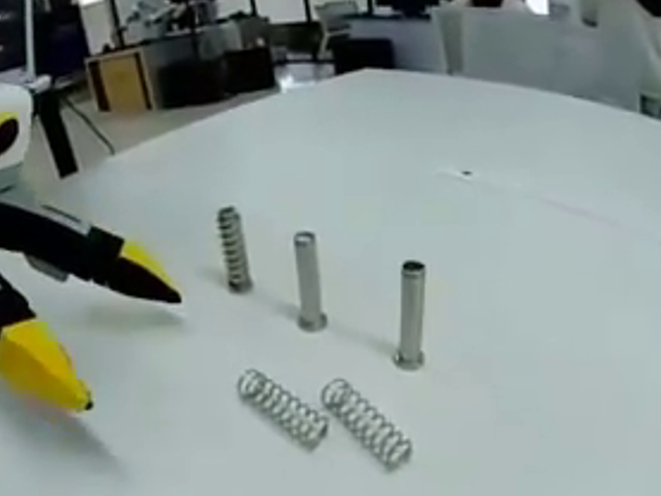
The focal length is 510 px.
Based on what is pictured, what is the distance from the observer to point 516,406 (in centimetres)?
23.2

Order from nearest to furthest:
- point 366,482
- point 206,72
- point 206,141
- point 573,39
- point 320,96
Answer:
point 366,482 < point 206,141 < point 320,96 < point 573,39 < point 206,72

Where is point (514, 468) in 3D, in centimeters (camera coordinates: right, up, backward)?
(8.6, -9.1, -19.9)

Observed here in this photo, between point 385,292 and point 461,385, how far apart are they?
0.306 ft

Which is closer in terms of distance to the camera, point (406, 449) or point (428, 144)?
point (406, 449)

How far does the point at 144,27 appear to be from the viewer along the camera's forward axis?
16.396 ft

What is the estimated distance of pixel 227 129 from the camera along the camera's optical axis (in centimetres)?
74.4

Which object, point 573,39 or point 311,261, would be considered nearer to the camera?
point 311,261

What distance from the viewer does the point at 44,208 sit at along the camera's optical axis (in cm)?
26.4

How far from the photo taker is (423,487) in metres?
0.193

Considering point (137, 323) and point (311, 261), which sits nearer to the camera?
point (311, 261)

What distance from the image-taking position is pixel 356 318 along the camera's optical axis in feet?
0.988

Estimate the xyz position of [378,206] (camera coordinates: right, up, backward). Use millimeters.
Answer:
(43, 37, -445)

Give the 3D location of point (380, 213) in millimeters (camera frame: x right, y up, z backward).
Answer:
(43, 30, -434)

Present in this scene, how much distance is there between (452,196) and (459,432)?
280mm

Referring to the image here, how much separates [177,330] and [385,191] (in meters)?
0.251

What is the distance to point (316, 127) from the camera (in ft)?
2.319

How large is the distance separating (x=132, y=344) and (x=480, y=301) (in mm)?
220

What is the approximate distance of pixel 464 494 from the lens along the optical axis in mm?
189

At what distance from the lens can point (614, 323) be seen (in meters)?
0.289

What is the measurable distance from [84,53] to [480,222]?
6021mm

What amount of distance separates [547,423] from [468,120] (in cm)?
57.2

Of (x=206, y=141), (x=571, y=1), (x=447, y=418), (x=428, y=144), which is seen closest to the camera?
(x=447, y=418)
